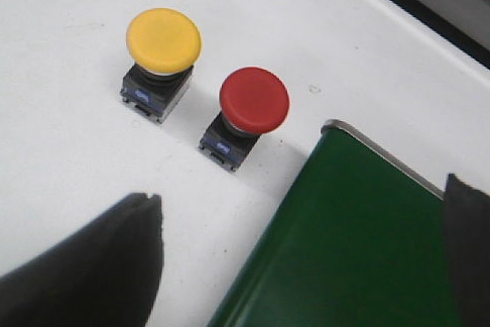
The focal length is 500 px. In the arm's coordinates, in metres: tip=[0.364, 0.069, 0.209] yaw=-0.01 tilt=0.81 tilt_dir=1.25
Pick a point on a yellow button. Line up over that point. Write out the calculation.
Yellow button: pixel (163, 39)
Going straight down, the gripper lands at: (184, 291)
Offset right in the picture ≈ -0.034 m
Offset up in the picture ≈ 0.119 m
Picture right, in the arm's axes = (cos(yaw), sin(yaw)) = (cos(-0.01), sin(-0.01)) = (1.000, -0.010)
Picture up, in the arm's axes = (-sin(yaw), cos(yaw)) = (0.010, 1.000)
Move = offset right · picture right + offset up · picture up = -0.034 · (1.000, -0.010) + 0.119 · (0.010, 1.000) = (-0.033, 0.119) m
Goal = tip + move = (0.364, 0.069) + (-0.033, 0.119) = (0.331, 0.188) m
Distance to move = √((-0.033)² + 0.119²) = 0.123 m
Lined up before moving (within 0.02 m)? 0.123 ≥ 0.02, so no
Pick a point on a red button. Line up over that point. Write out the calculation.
Red button: pixel (255, 103)
Going straight down, the gripper lands at: (184, 291)
Offset right in the picture ≈ 0.016 m
Offset up in the picture ≈ 0.090 m
Picture right, in the arm's axes = (cos(yaw), sin(yaw)) = (cos(-0.01), sin(-0.01)) = (1.000, -0.010)
Picture up, in the arm's axes = (-sin(yaw), cos(yaw)) = (0.010, 1.000)
Move = offset right · picture right + offset up · picture up = 0.016 · (1.000, -0.010) + 0.090 · (0.010, 1.000) = (0.017, 0.090) m
Goal = tip + move = (0.364, 0.069) + (0.017, 0.090) = (0.381, 0.159) m
Distance to move = √(0.017² + 0.090²) = 0.092 m
Lined up before moving (within 0.02 m)? 0.092 ≥ 0.02, so no
